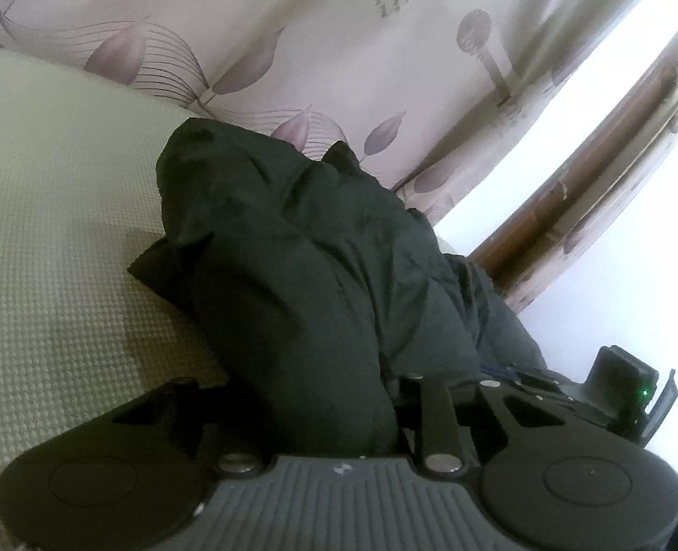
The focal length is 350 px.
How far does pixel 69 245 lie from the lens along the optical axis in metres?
0.13

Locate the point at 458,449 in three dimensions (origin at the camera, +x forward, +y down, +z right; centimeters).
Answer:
(6.2, 3.5, 2.4)

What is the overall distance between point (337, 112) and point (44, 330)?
0.43 metres

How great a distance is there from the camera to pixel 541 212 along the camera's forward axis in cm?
120.7

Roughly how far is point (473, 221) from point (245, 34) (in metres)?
0.82

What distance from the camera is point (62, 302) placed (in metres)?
0.11

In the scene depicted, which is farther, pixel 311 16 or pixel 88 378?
pixel 311 16

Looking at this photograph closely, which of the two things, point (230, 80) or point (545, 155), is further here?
point (545, 155)

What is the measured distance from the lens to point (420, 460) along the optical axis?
0.06 metres

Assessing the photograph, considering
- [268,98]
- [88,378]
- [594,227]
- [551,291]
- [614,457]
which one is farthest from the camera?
[551,291]

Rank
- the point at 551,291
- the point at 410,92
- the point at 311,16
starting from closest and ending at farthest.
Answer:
the point at 311,16
the point at 410,92
the point at 551,291

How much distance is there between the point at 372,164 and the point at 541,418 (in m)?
0.54

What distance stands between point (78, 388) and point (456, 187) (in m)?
0.72

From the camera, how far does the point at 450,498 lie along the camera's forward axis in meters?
0.05

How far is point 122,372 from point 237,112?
0.33 meters

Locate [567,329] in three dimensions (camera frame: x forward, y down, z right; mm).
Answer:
(1588, 287, 1221)

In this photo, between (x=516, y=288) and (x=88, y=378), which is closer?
(x=88, y=378)

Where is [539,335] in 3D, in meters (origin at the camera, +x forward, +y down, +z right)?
(1.679, 0.325, 1.084)

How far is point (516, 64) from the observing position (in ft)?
1.64

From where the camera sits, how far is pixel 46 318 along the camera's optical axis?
0.10 meters

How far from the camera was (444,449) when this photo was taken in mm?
62

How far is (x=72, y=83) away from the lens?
19.8cm

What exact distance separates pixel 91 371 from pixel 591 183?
1.72 m
